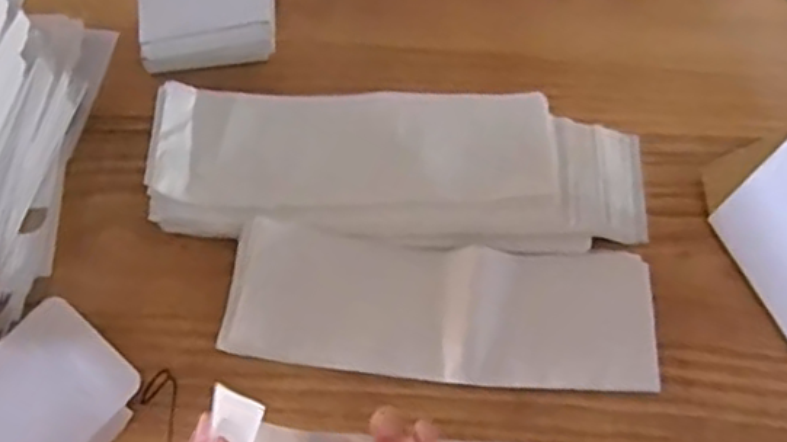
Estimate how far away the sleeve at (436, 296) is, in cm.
51.0
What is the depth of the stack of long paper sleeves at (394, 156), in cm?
54.5
